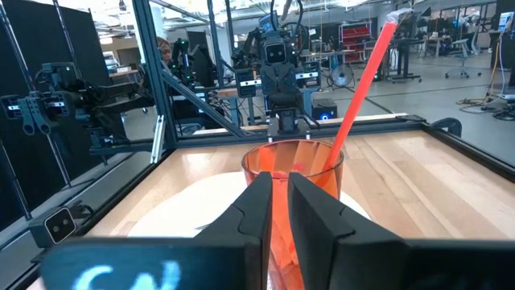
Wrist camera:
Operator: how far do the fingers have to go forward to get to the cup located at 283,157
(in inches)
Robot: 5.4 in
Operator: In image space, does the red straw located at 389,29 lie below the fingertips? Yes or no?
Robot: no
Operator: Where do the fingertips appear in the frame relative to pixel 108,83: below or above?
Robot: below
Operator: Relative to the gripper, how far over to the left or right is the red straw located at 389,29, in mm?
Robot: right by 62 mm
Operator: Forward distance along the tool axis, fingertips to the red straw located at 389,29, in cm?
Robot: 6.0 cm
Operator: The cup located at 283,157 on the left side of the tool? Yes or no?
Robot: no
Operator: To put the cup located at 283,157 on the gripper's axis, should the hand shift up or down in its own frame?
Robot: down
